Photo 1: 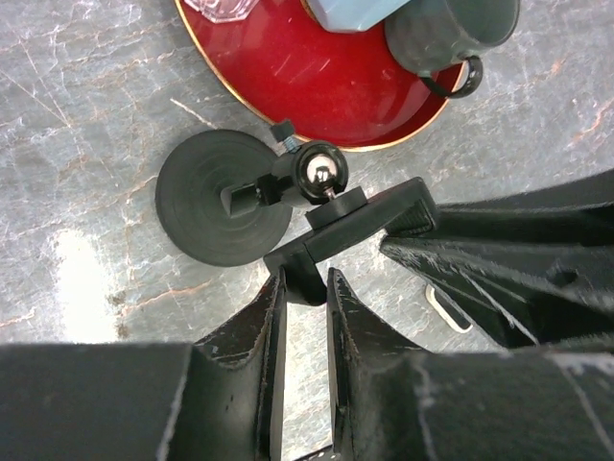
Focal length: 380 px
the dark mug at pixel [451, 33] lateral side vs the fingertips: right
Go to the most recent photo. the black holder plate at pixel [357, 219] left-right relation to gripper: right
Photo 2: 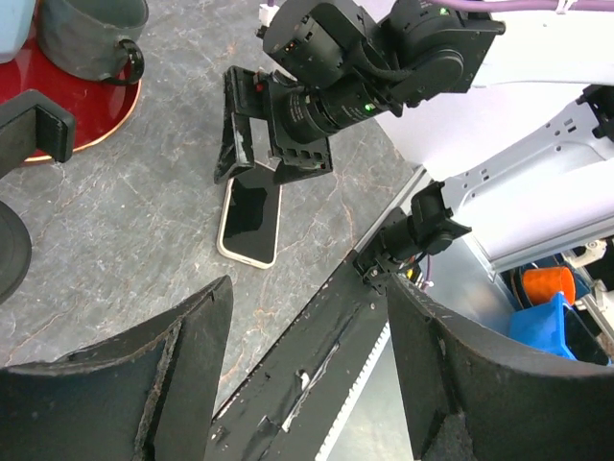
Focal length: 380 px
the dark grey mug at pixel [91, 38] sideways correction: 211 mm to the left
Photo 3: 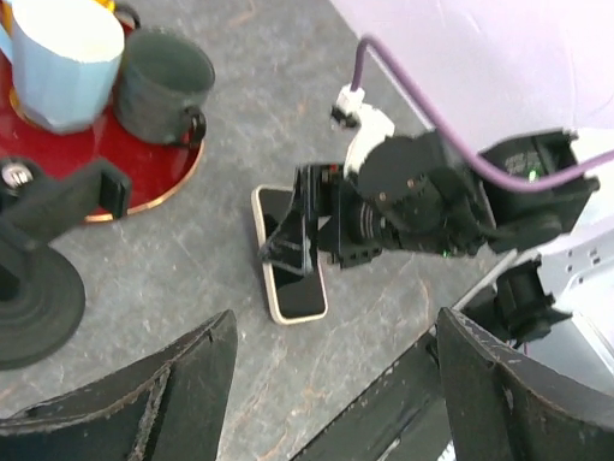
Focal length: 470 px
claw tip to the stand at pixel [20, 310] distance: 328 mm
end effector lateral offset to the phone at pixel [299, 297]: 42 mm to the left
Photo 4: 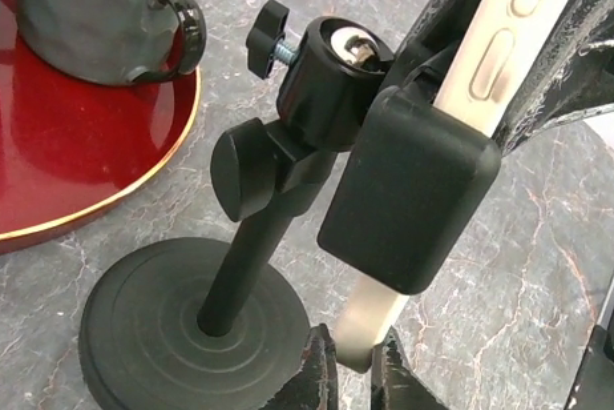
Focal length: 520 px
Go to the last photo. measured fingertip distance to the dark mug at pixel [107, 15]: 238 mm
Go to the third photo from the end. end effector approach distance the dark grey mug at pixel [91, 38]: 291 mm
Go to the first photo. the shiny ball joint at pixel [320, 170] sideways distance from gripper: 5 mm to the right
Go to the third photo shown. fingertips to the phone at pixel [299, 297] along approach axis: 212 mm
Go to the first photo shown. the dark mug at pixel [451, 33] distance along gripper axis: 243 mm
